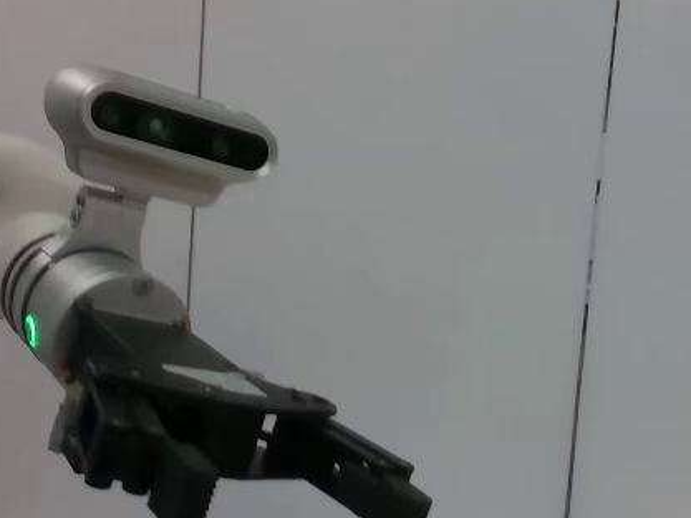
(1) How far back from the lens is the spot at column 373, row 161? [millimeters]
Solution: 1005 mm, roughly.
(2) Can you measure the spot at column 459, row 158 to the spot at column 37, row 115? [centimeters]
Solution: My estimate is 41.7 cm.
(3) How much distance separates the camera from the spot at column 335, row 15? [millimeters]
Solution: Around 967 mm.
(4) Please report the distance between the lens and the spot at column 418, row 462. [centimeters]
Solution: Approximately 108.2 cm.
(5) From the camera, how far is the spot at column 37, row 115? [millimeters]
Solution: That's 885 mm.
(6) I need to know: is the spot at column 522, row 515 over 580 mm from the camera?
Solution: yes
